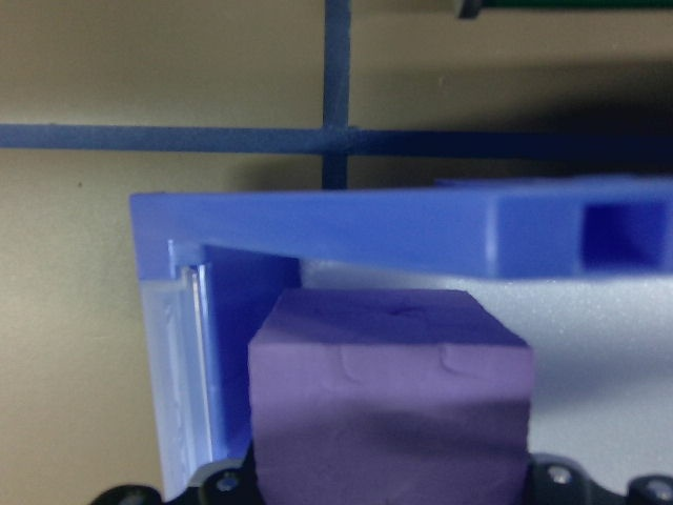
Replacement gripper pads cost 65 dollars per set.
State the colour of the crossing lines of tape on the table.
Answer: Dark blue
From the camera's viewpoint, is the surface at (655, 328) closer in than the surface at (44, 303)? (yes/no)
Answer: Yes
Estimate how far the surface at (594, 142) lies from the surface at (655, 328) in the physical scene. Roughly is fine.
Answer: Approx. 73 mm
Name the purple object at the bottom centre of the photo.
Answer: A block
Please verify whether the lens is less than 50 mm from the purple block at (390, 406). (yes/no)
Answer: No
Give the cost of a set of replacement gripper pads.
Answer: 65 dollars
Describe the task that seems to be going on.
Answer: A gripper seems to be moving a block into or out of a bin.
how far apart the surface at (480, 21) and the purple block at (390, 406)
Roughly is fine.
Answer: Approx. 153 mm
